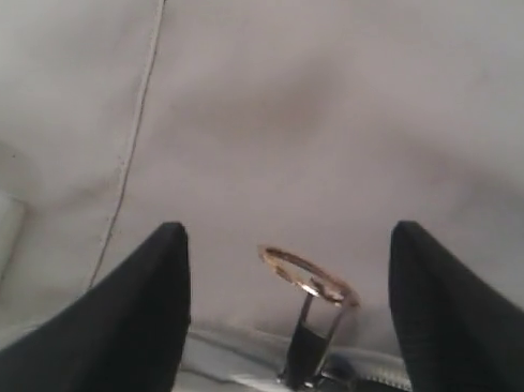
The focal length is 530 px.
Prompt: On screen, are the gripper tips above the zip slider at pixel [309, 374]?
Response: yes

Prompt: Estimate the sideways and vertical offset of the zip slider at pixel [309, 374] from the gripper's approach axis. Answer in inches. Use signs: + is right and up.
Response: (0.3, -3.2)

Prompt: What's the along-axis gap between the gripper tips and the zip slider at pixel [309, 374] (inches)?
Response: 1.9

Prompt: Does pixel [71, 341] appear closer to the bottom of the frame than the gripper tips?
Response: yes

